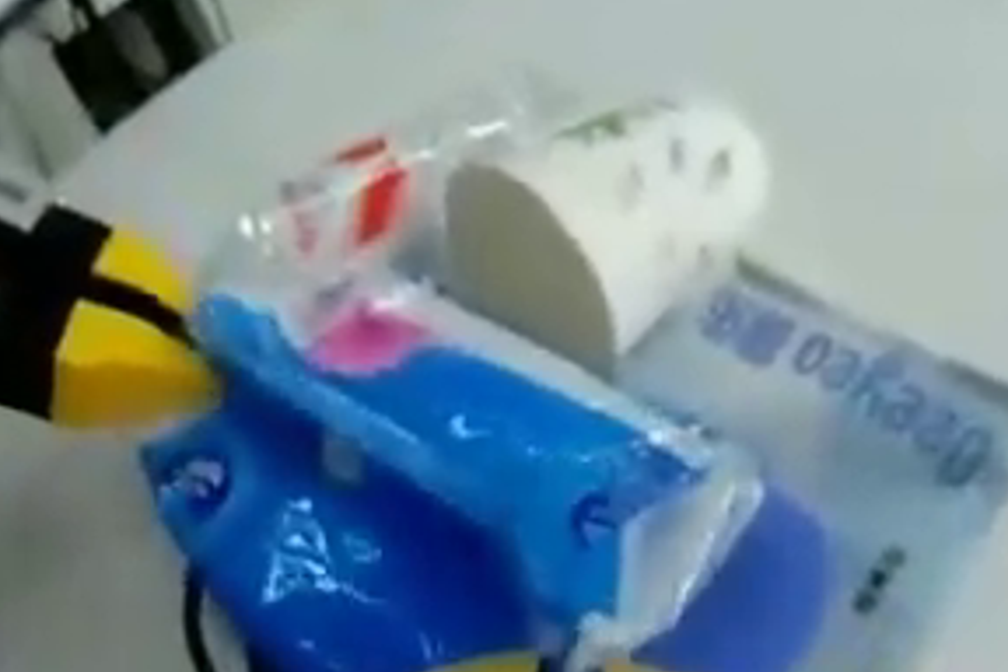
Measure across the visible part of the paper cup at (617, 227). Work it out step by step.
Actual size ≈ 5.7 cm
Opposite edges: (541, 140), (682, 301)
Apparent size = sqrt((682 - 541)^2 + (301 - 140)^2) = 214 px
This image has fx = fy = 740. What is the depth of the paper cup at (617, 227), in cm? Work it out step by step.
Distance from the camera = focal length * actual size / apparent size = 740 * 5.7 / 214 = 19.7 cm
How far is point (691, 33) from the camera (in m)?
0.361
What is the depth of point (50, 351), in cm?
14.2
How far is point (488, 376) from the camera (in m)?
0.172
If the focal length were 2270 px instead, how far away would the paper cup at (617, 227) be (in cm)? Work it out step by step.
Distance from the camera = focal length * actual size / apparent size = 2270 * 5.7 / 214 = 60.5 cm
